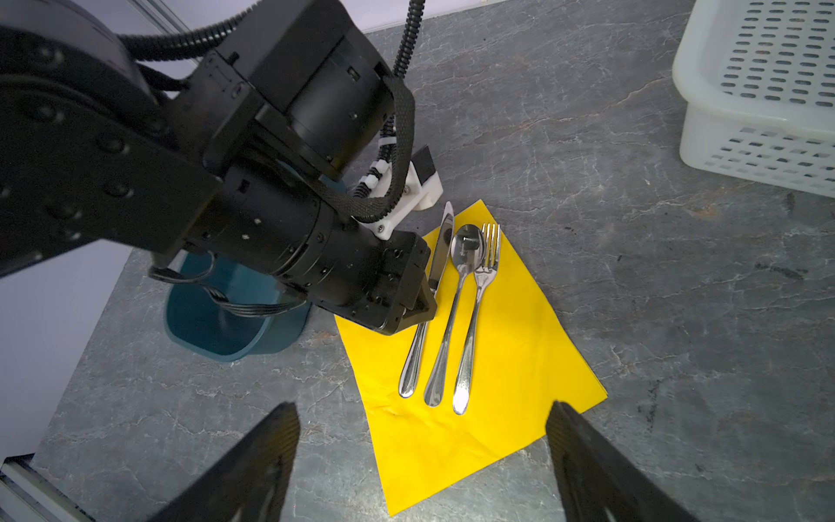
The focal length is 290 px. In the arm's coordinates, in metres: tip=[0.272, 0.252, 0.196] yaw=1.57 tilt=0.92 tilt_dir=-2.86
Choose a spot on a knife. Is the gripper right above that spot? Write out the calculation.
Knife: pixel (413, 356)
Spot straight below the gripper: (492, 396)
Gap right in the image ≈ -0.072 m
Gap up in the image ≈ 0.033 m
Image right, in the arm's axes = (cos(yaw), sin(yaw)) = (cos(1.57), sin(1.57)) = (0.001, 1.000)
Image up, in the arm's axes = (-sin(yaw), cos(yaw)) = (-1.000, 0.001)
Move = gap right × image right + gap up × image up = -0.072 × (0.001, 1.000) + 0.033 × (-1.000, 0.001) = (-0.033, -0.072) m
Goal = tip + move = (0.272, 0.252) + (-0.033, -0.072) = (0.239, 0.180) m
Length of the move = √((-0.033)² + (-0.072)²) = 0.079 m
Lined up (within 0.02 m)? 0.079 ≥ 0.02, so no
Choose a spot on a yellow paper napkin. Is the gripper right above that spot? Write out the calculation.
Yellow paper napkin: pixel (520, 361)
Spot straight below the gripper: (492, 396)
Gap right in the image ≈ 0.027 m
Gap up in the image ≈ 0.026 m
Image right, in the arm's axes = (cos(yaw), sin(yaw)) = (cos(1.57), sin(1.57)) = (0.001, 1.000)
Image up, in the arm's axes = (-sin(yaw), cos(yaw)) = (-1.000, 0.001)
Move = gap right × image right + gap up × image up = 0.027 × (0.001, 1.000) + 0.026 × (-1.000, 0.001) = (-0.026, 0.027) m
Goal = tip + move = (0.272, 0.252) + (-0.026, 0.027) = (0.246, 0.279) m
Length of the move = √((-0.026)² + 0.027²) = 0.037 m
Lined up (within 0.02 m)? 0.037 ≥ 0.02, so no
